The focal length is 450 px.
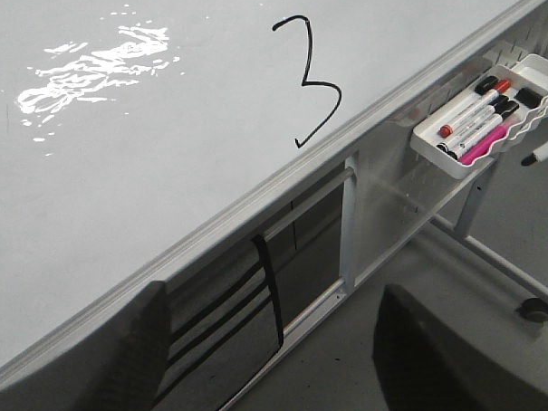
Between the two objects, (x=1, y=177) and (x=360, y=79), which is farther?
(x=360, y=79)

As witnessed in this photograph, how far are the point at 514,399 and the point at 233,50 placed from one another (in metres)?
0.297

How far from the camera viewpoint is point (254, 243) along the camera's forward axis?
1.479ft

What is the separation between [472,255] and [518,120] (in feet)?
2.407

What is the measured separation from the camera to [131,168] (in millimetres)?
299

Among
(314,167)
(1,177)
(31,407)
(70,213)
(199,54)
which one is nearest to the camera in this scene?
(31,407)

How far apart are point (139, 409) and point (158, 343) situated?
1.4cm

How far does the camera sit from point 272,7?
1.083ft

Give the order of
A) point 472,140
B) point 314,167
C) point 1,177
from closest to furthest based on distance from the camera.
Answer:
point 1,177 → point 314,167 → point 472,140

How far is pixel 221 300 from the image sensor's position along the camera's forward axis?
0.456 m

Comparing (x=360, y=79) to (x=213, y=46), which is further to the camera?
(x=360, y=79)

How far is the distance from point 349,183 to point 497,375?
45.2cm

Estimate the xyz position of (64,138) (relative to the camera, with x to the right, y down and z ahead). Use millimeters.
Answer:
(-129, -41, 276)

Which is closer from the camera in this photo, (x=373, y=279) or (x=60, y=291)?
(x=60, y=291)

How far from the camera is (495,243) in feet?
4.124

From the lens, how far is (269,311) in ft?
1.802

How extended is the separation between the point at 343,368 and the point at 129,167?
916 millimetres

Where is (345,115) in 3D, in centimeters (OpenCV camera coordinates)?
(6.2, -7.8, 38.1)

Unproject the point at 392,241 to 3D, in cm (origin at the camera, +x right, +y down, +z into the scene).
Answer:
(20.3, 6.1, 77.0)

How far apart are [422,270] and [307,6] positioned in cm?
100.8

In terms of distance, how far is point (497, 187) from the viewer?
1.368 meters

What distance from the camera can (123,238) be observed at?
30.3 centimetres

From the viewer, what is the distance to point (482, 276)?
1199mm
